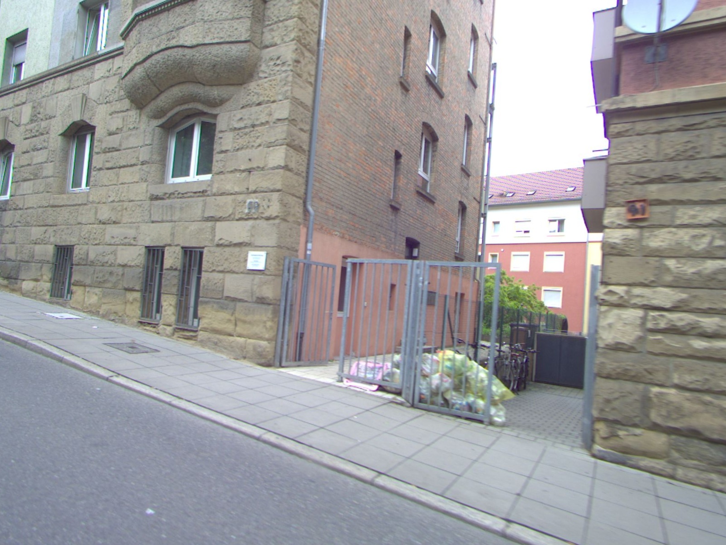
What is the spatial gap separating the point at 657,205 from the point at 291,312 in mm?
5483

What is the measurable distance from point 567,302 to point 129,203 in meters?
35.3

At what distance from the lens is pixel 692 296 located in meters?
4.68

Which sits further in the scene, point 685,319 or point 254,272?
point 254,272

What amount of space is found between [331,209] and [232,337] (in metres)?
3.11

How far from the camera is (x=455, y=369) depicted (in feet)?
20.0

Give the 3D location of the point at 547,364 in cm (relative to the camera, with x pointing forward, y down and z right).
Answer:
(1539, 301, 628)

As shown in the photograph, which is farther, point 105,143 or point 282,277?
point 105,143

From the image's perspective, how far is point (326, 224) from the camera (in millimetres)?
8983

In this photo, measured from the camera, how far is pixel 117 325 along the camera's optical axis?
916 cm

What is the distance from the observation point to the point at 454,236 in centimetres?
1601

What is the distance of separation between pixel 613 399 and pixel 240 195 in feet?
21.0

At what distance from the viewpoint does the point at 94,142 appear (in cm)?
1055

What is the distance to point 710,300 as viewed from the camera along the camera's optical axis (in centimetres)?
463

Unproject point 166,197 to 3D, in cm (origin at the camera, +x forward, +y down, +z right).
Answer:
(906, -146, -401)

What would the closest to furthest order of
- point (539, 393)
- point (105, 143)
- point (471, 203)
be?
1. point (105, 143)
2. point (539, 393)
3. point (471, 203)

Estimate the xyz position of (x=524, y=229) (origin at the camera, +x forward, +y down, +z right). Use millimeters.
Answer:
(40139, -3610, 14250)

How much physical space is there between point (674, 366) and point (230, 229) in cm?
673

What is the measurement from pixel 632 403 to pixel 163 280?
8082 mm

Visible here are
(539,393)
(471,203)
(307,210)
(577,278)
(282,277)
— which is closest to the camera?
(282,277)

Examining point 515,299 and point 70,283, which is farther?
point 515,299

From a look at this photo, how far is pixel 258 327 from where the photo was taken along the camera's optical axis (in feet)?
24.6

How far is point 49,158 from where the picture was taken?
11.5 metres
